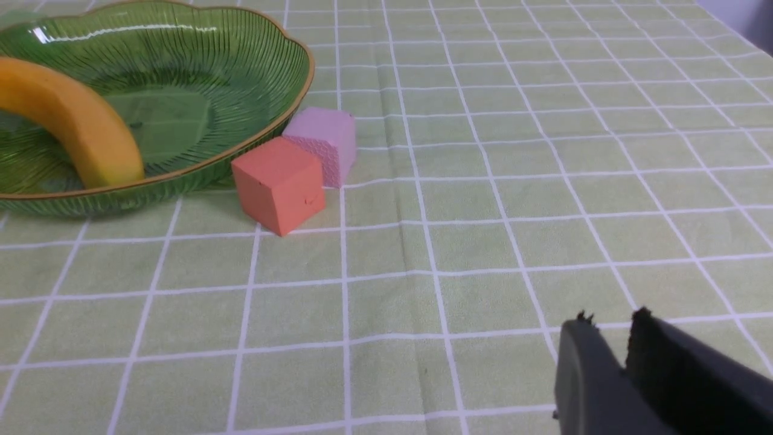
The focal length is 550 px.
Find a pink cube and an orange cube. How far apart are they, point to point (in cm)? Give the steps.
Pink cube: at (320, 128), depth ≈ 34.8 cm
Orange cube: at (278, 171), depth ≈ 31.5 cm
Difference across the image ≈ 3.6 cm
Depth difference = 34.8 - 31.5 = 3.3 cm
Total distance = √(difference across the image² + depth difference²) = √(3.6² + 3.3²) = 4.9 cm
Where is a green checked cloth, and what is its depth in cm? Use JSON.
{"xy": [557, 194], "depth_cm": 36.9}
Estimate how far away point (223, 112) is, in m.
0.425
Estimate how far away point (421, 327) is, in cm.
28.4
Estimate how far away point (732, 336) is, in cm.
28.6
